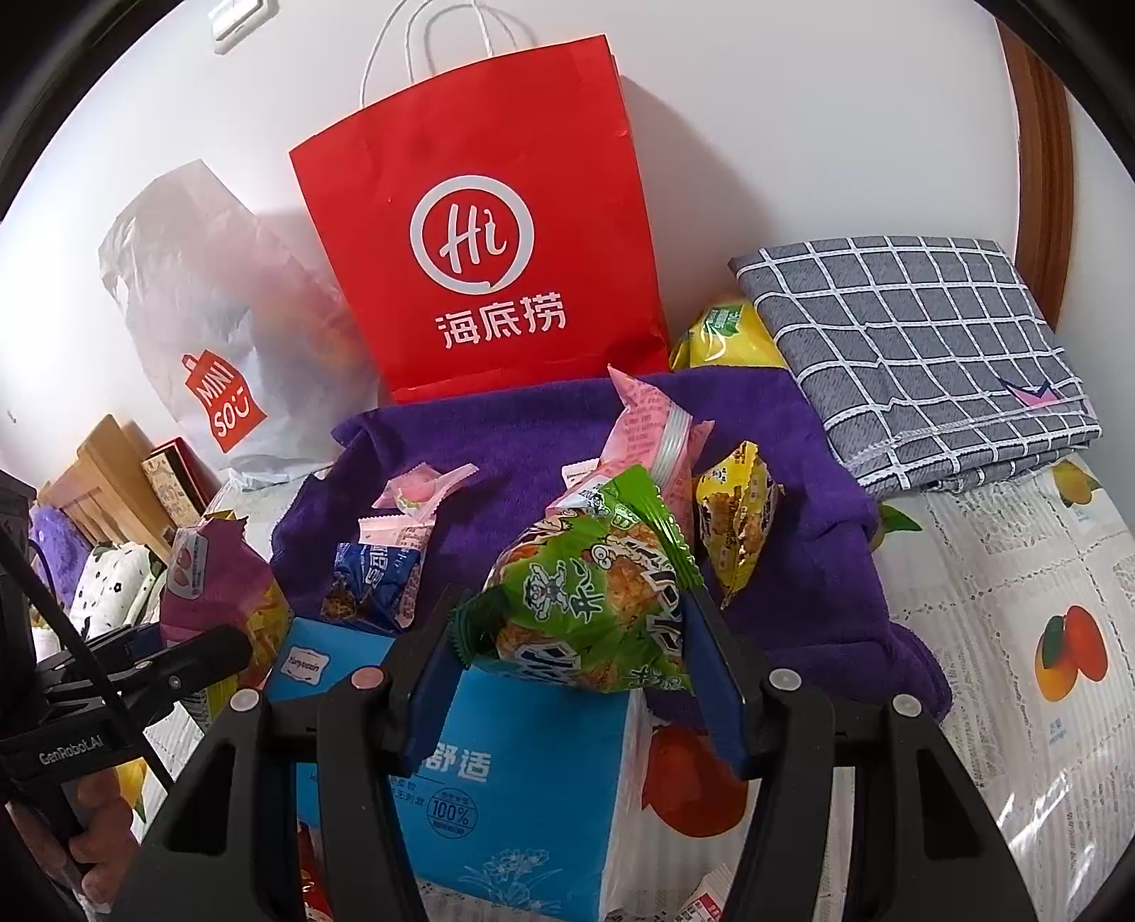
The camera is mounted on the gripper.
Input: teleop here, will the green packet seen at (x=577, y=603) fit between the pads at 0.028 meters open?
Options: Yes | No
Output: No
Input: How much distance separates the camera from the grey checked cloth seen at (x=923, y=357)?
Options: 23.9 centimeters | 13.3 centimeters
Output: 23.9 centimeters
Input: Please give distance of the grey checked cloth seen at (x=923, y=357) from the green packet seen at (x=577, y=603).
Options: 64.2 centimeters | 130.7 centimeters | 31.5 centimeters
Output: 31.5 centimeters
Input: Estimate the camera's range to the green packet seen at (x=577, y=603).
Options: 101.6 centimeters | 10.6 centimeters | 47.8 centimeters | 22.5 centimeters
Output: 10.6 centimeters
